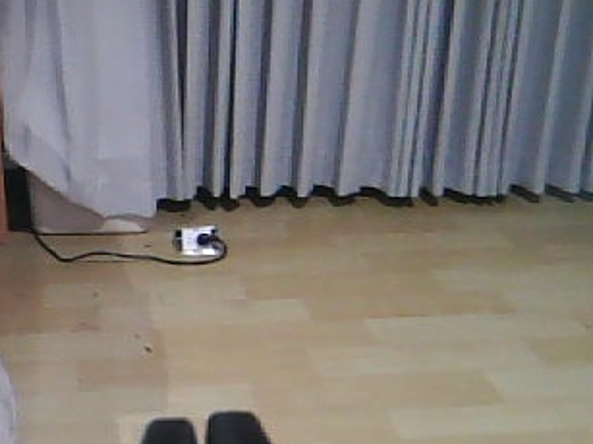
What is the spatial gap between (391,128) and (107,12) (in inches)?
35.35

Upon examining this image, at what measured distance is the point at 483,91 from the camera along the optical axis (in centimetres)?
284.2

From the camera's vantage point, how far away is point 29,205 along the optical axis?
8.289 ft

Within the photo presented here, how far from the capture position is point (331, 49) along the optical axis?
2.732 m

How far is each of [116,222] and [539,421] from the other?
4.051ft

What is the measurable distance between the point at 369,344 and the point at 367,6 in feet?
3.413

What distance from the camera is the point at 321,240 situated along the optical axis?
2.642 m

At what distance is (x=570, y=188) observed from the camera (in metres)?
3.002

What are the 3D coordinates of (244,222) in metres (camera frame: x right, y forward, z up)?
(-0.148, 2.717, -0.003)

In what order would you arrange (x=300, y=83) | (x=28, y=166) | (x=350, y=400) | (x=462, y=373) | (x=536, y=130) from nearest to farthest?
1. (x=350, y=400)
2. (x=462, y=373)
3. (x=28, y=166)
4. (x=300, y=83)
5. (x=536, y=130)

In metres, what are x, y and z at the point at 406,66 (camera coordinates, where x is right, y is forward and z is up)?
(0.306, 2.756, 0.437)

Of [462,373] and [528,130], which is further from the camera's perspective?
[528,130]

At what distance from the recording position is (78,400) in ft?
5.955

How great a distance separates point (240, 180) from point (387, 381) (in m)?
0.976

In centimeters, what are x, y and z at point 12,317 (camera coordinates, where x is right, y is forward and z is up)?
(-64.1, 210.9, -21.7)

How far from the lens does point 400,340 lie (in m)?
2.130

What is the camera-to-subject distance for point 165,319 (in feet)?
7.063

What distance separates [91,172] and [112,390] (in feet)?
2.624

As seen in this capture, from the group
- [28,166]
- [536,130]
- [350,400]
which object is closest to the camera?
[350,400]

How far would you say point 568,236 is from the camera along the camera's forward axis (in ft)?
9.038

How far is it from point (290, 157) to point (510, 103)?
0.650m

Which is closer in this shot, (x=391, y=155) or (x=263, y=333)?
(x=263, y=333)
